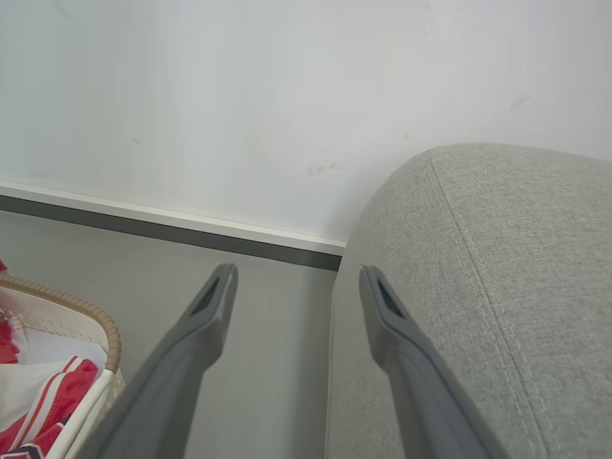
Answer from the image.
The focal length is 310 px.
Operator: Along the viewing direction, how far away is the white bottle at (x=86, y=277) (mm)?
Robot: can't see any white bottle
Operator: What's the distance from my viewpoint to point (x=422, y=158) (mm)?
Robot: 304 millimetres
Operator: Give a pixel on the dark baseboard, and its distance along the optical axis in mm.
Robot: (x=118, y=224), 581 millimetres
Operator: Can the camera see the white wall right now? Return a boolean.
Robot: true
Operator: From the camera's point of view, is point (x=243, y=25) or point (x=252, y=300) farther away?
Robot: point (x=252, y=300)
